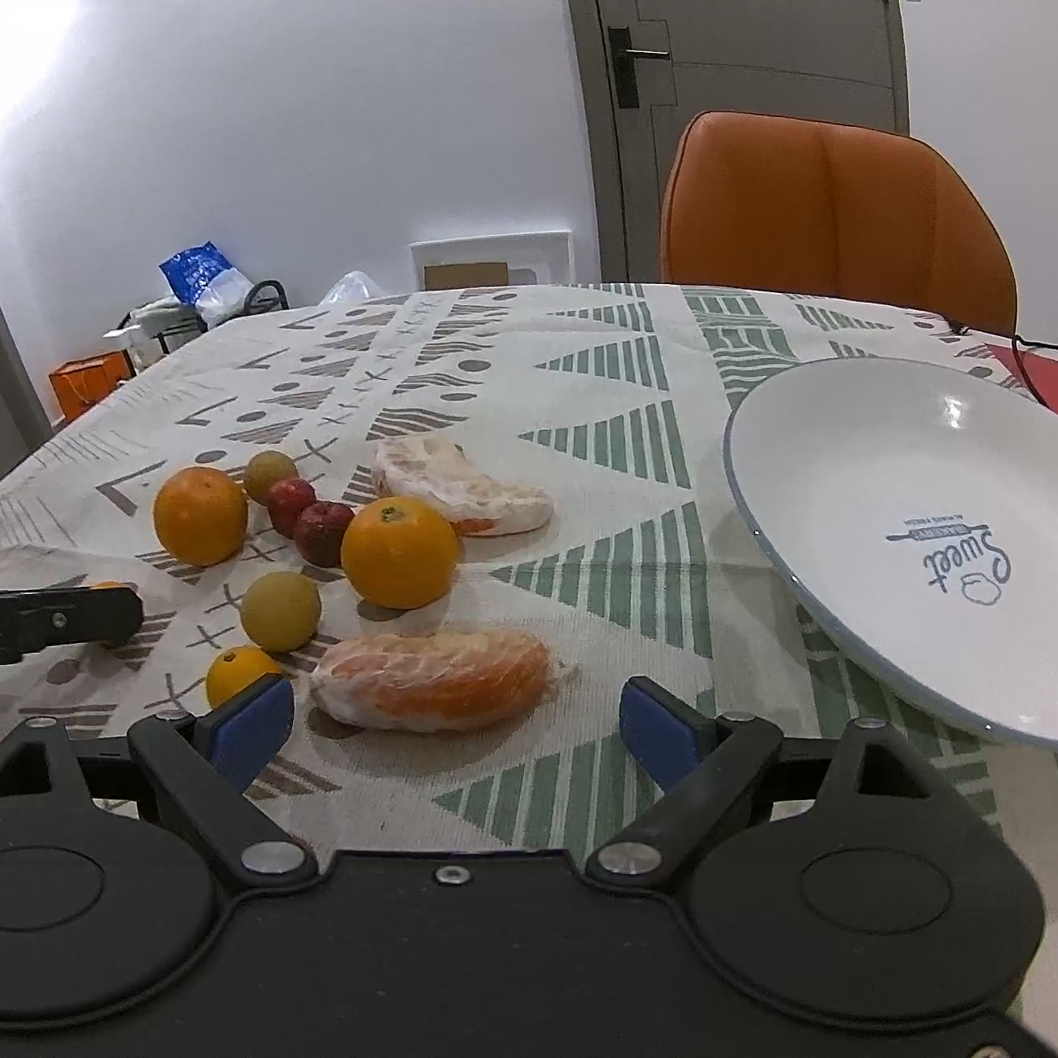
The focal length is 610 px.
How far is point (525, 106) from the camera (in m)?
1.27
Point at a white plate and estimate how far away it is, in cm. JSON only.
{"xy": [916, 501], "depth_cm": 19.0}
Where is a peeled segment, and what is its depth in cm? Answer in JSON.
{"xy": [428, 468], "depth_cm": 24.0}
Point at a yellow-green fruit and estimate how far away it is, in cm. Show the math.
Location: (283, 604)
Endpoints: (280, 571), (280, 652)
Span in pixels = 652 - 571 = 81 px
Physical span ≈ 2.6 cm
Depth = focal length × physical span / span in pixels = 610 × 2.6 / 81 = 19.6 cm
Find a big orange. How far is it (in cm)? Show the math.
Location: (396, 548)
Endpoints: (342, 541), (456, 563)
Span in pixels = √((456 - 342)² + (563 - 541)²) = 116 px
Physical span ≈ 3.7 cm
Depth = focal length × physical span / span in pixels = 610 × 3.7 / 116 = 19.5 cm
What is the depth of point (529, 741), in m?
0.15
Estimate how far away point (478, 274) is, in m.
1.58
